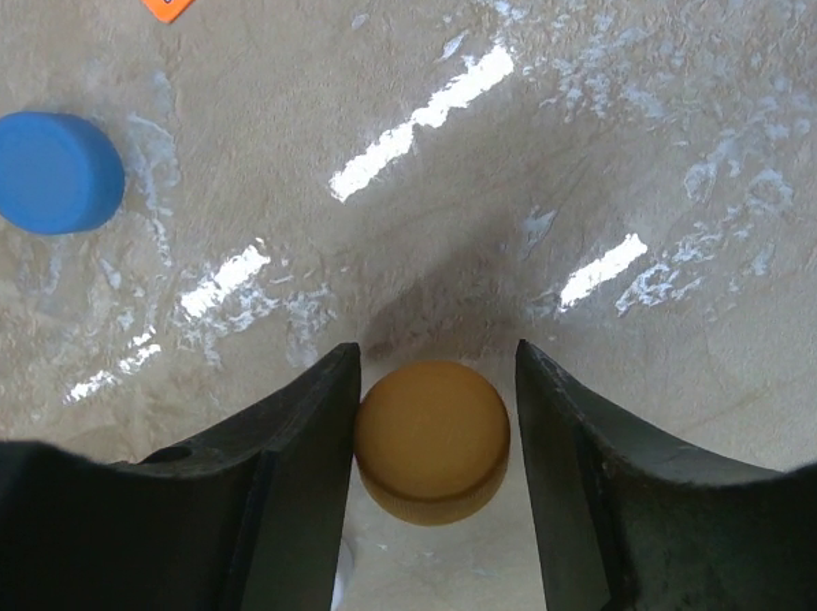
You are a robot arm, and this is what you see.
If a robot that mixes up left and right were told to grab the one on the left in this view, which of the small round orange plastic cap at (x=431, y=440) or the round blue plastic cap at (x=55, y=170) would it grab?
the small round orange plastic cap
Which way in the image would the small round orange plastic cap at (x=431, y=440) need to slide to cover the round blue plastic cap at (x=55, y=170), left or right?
left
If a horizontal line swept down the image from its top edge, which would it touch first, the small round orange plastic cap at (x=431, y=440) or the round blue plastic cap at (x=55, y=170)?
the round blue plastic cap
